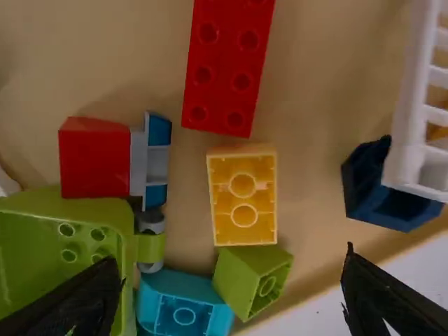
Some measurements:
[request] Sorting by position in the frame with the lowest in the image listed first, which of the lime-green plastic block seen at (242,279) or the yellow rectangular plastic brick seen at (243,199) comes first?
[reply] the lime-green plastic block
[request] If this photo were turned upside down, which would then appear higher in it: the yellow block seen at (243,221) or the lime-green plastic block seen at (242,279)?
[reply] the lime-green plastic block
